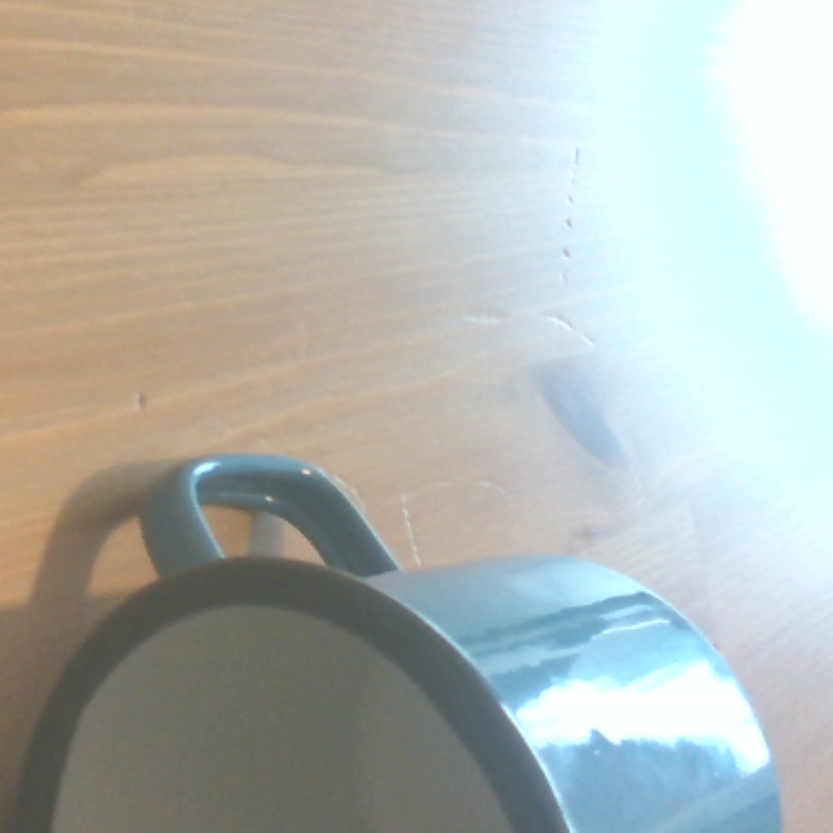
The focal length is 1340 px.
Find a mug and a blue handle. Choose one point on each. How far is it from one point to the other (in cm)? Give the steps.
Mug: at (368, 749), depth ≈ 15.8 cm
Blue handle: at (293, 490), depth ≈ 23.5 cm
Gap across the image ≈ 3.0 cm
Depth gap = 23.5 - 15.8 = 7.7 cm
Distance = sqrt(gap across the image^2 + depth gap^2) = sqrt(3.0^2 + 7.7^2) = 8.3 cm
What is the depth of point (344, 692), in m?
0.159
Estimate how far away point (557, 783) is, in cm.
14.7
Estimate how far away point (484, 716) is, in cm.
14.9
